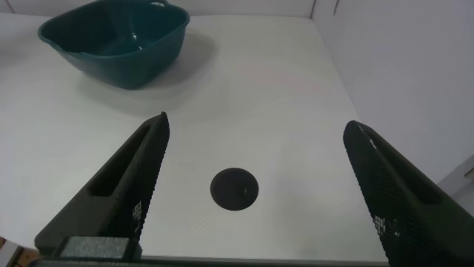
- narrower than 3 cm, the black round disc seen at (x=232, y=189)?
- no
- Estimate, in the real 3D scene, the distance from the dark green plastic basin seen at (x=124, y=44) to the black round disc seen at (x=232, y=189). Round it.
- 41 cm
